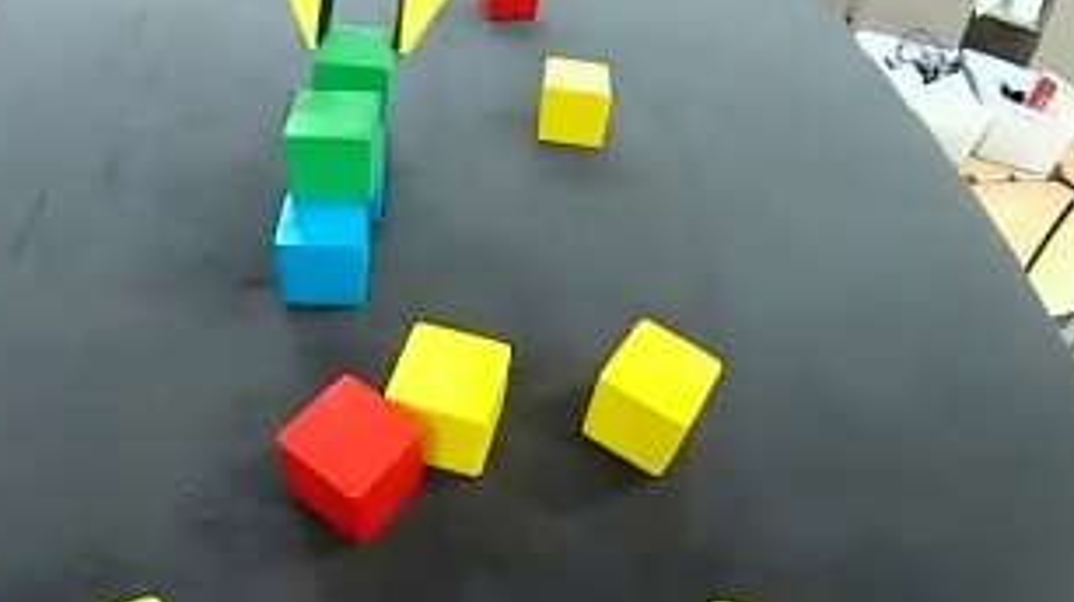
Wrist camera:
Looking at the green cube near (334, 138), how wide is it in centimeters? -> 3.3 cm
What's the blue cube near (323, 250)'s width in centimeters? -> 3.1 cm
